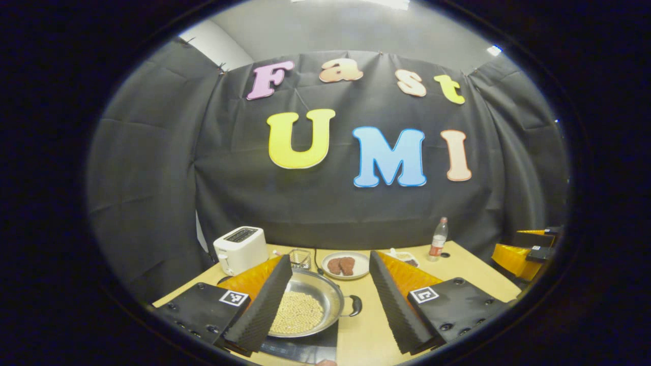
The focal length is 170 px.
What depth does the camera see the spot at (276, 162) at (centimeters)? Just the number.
69.9
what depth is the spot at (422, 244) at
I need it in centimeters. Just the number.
70.3
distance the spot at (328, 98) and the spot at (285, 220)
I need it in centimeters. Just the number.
69.1
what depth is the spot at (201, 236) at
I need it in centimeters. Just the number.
77.2
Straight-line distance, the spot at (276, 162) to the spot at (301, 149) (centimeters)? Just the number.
13.0
